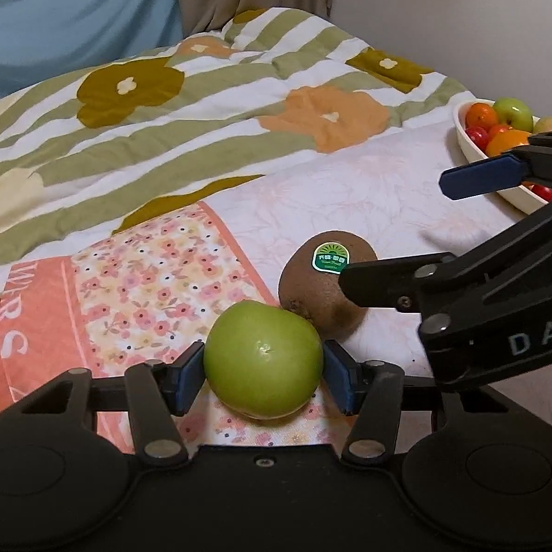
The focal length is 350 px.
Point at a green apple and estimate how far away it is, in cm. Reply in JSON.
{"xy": [262, 353], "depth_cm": 12.4}
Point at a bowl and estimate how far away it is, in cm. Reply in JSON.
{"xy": [520, 196], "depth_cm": 22.1}
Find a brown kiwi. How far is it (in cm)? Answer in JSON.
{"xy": [311, 293], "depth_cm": 16.2}
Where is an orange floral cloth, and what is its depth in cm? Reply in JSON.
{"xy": [341, 119], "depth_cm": 63.0}
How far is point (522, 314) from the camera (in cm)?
5.4
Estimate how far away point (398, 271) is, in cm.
11.9
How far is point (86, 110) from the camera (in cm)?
65.0
